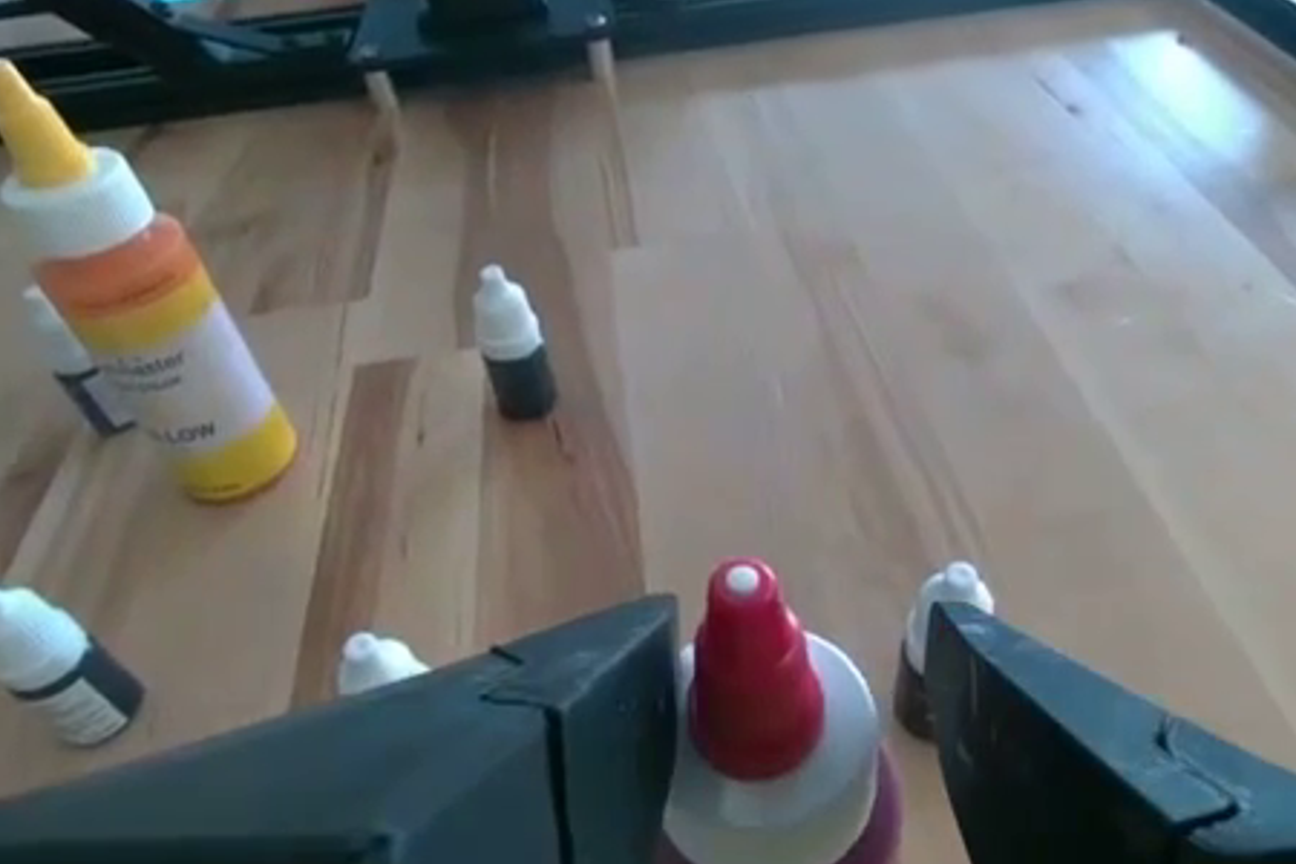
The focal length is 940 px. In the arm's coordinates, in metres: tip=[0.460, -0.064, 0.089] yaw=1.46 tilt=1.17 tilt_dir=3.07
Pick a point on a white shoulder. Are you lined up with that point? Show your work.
White shoulder: pixel (859, 779)
Going straight down, the gripper lands at: (816, 639)
Offset right in the picture ≈ 0.004 m
Offset up in the picture ≈ -0.015 m
Picture right, in the arm's axes = (cos(yaw), sin(yaw)) = (cos(1.46), sin(1.46)) = (0.111, 0.994)
Picture up, in the arm's axes = (-sin(yaw), cos(yaw)) = (-0.994, 0.111)
Move = offset right × picture right + offset up × picture up = 0.004 × (0.111, 0.994) + (-0.015) × (-0.994, 0.111) = (0.015, 0.002) m
Target = tip + move = (0.460, -0.064) + (0.015, 0.002) = (0.475, -0.062) m
Distance to move = √(0.015² + 0.002²) = 0.015 m
Lined up (within 0.02 m)? 0.015 < 0.02, so yes
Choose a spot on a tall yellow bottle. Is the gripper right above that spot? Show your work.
Tall yellow bottle: pixel (151, 332)
Going straight down, the gripper lands at: (816, 639)
Offset right in the picture ≈ -0.159 m
Offset up in the picture ≈ 0.125 m
Picture right, in the arm's axes = (cos(yaw), sin(yaw)) = (cos(1.46), sin(1.46)) = (0.111, 0.994)
Picture up, in the arm's axes = (-sin(yaw), cos(yaw)) = (-0.994, 0.111)
Move = offset right × picture right + offset up × picture up = -0.159 × (0.111, 0.994) + 0.125 × (-0.994, 0.111) = (-0.142, -0.144) m
Target = tip + move = (0.460, -0.064) + (-0.142, -0.144) = (0.318, -0.208) m
Distance to move = √((-0.142)² + (-0.144)²) = 0.202 m
Lined up (within 0.02 m)? 0.202 ≥ 0.02, so no
